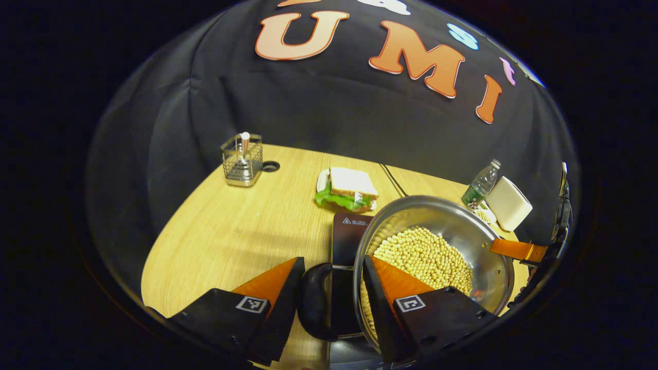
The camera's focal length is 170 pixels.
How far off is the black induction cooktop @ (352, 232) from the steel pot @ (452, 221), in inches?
6.8 in
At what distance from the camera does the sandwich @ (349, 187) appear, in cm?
36.6 cm
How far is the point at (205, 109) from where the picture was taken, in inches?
16.9 in
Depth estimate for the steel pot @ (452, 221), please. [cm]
21.1 cm
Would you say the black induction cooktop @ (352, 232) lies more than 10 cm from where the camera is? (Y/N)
Y
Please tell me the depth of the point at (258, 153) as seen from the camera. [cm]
36.5 cm
